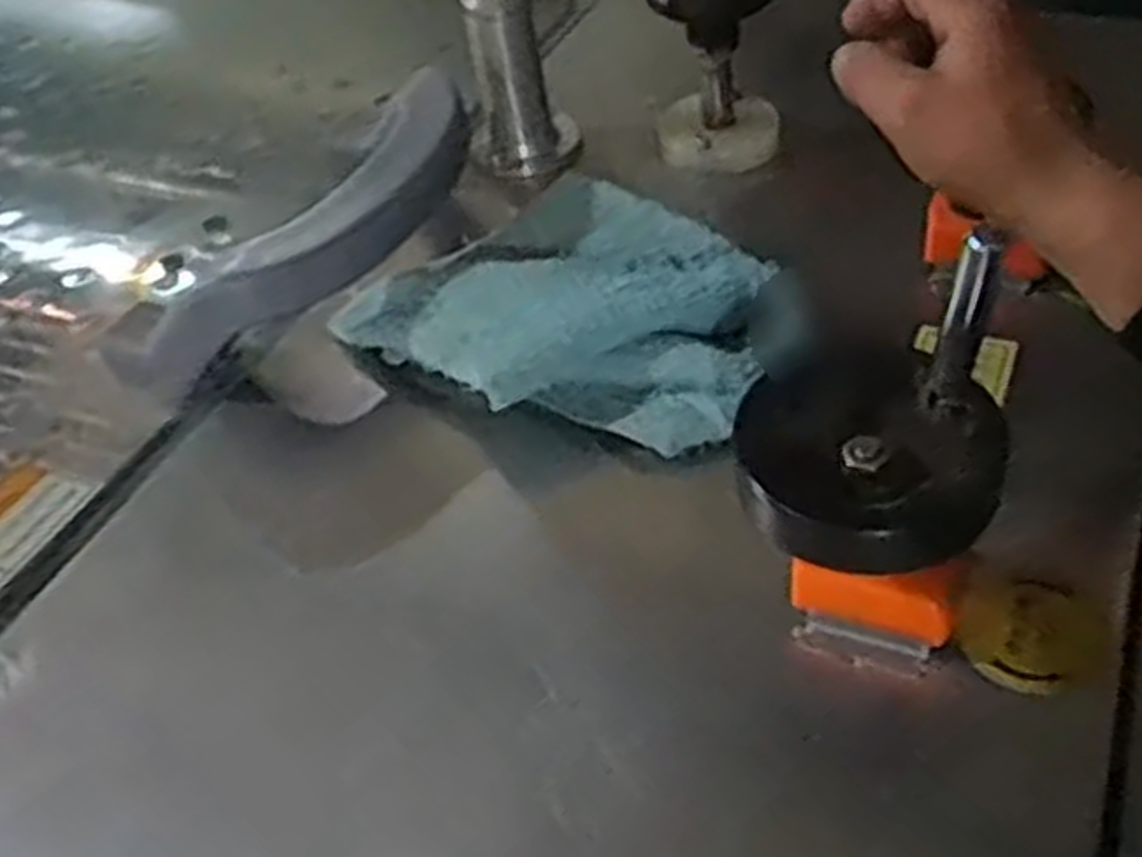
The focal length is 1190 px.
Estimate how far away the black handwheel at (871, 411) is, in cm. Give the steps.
Opposite edges: (974, 231), (971, 547)
True span ≈ 10.9 cm
Apparent span = sqrt((974 - 971)^2 + (547 - 231)^2) = 316 px
Depth = focal length * true span / apparent span = 1190 * 10.9 / 316 = 41.0 cm
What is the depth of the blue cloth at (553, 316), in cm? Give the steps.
Opposite edges: (372, 284), (728, 436)
True span ≈ 19.2 cm
Apparent span = sqrt((728 - 372)^2 + (436 - 284)^2) = 387 px
Depth = focal length * true span / apparent span = 1190 * 19.2 / 387 = 59.0 cm
